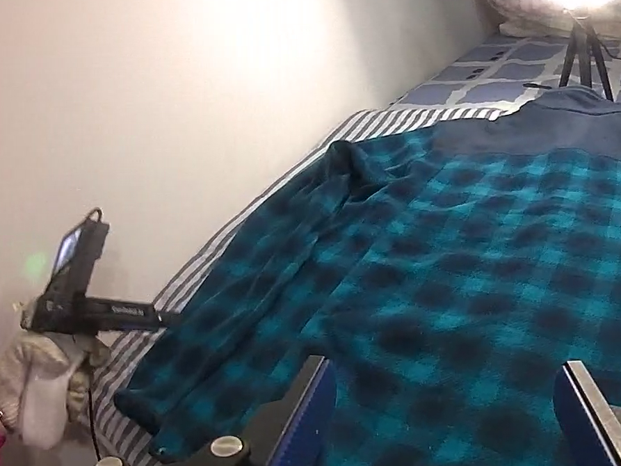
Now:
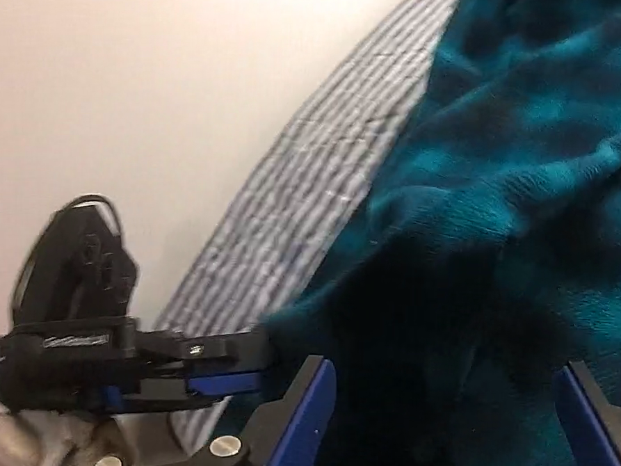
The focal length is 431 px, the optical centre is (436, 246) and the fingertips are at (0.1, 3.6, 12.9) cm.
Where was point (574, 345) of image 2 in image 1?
[391, 384]
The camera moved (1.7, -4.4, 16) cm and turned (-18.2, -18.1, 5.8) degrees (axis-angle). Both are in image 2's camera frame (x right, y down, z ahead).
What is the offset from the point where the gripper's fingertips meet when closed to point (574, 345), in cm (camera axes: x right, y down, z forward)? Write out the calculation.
In image 1: (391, 384)
Lens distortion: small
With the camera's turn undone = (391, 384) rotated by (18.2, 18.1, -5.8) degrees = (536, 240)
Shift in y = 240 − 345 = -105 px
Pixels from centre = 240 − 246 = -6 px
Depth = (focal length × move down − pixels from centre × move ahead) ÷ shift = (431 × (-4.4) − (-6) × 16) ÷ (-105) = (-1896.4 − (-96)) ÷ (-105) = -1800.4 ÷ (-105) = 17.1 cm
Right of the camera ≈ 5.8 cm
Down from the camera ≈ 4.1 cm
Offset = (right, down, depth) − fingertips = (5.8, 4.1, 17.1) − (0.1, 3.6, 12.9) = (5.7, 0.5, 4.2) cm
If I closed now, would that point be between the fingertips? no
